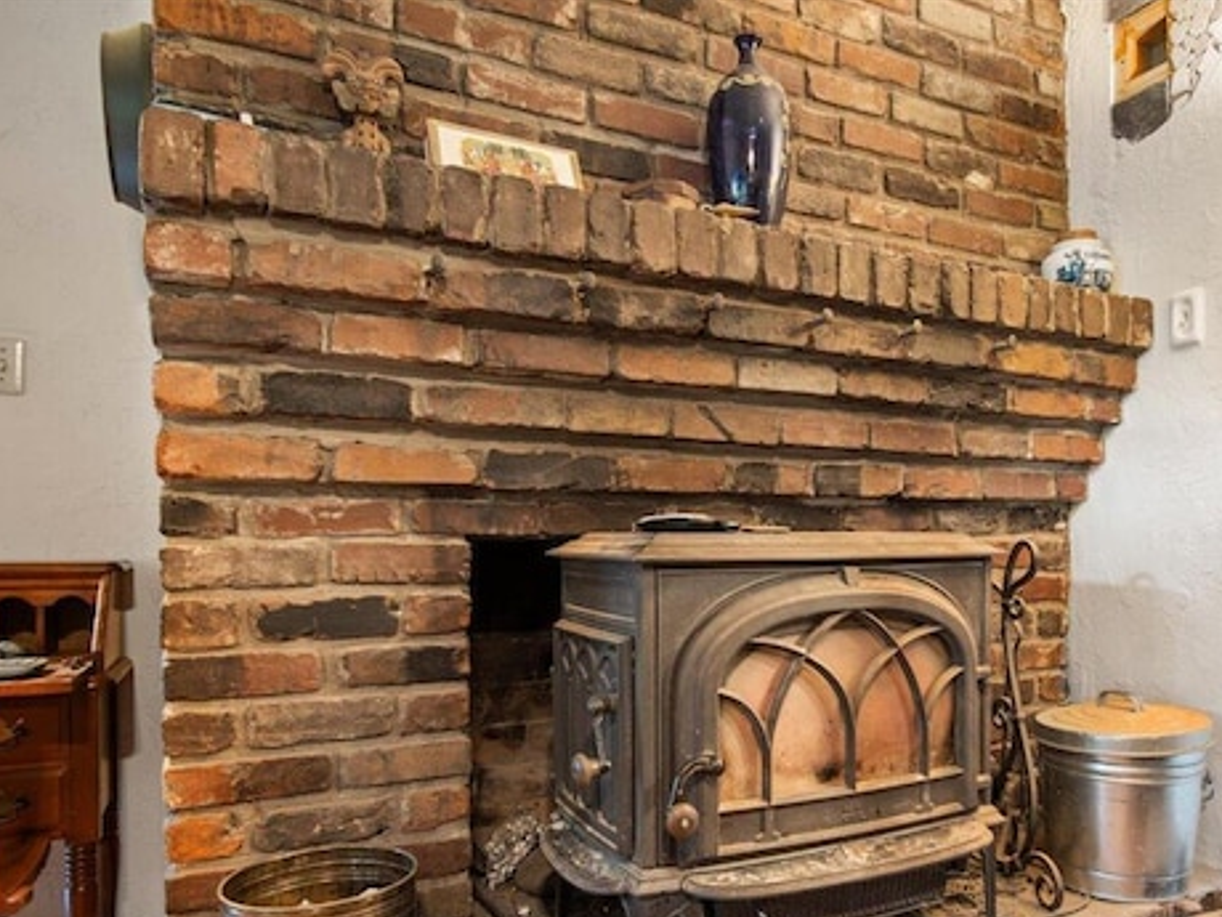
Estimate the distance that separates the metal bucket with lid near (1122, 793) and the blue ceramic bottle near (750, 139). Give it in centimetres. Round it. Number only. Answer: 133
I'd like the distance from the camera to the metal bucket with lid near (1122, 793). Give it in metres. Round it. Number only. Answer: 1.91
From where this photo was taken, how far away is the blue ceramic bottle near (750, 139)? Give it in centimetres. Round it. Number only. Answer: 189
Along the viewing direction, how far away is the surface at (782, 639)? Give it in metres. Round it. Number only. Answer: 1.60
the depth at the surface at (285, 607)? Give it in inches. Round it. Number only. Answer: 63
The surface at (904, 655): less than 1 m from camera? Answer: no
